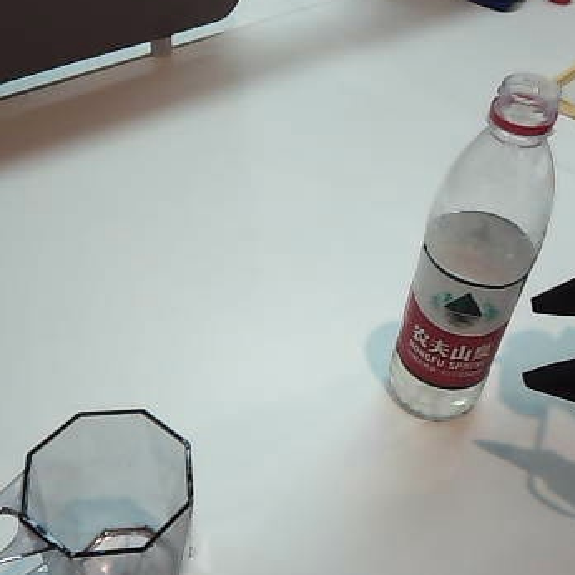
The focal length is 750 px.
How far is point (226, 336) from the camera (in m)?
0.552
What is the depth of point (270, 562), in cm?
43.4
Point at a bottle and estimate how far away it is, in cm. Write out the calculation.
Pixel: (487, 225)
Opposite edges: (428, 226), (530, 265)
Apparent size = sqrt((530 - 428)^2 + (265 - 226)^2) = 109 px
Real size ≈ 6.0 cm
Distance from the camera = focal length * real size / apparent size = 750 * 6.0 / 109 = 41.3 cm
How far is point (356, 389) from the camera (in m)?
0.524
